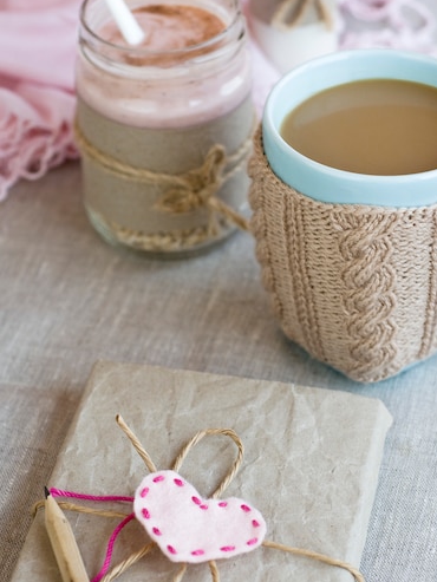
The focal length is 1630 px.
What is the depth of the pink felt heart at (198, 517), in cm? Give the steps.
Edge pixels: (134, 493), (261, 545)
Physical size ≈ 4.8 cm
Apparent size = √((261 - 134)² + (545 - 493)²) = 137 px
Distance = focal length × physical size / apparent size = 1630 × 4.8 / 137 = 57.1 cm
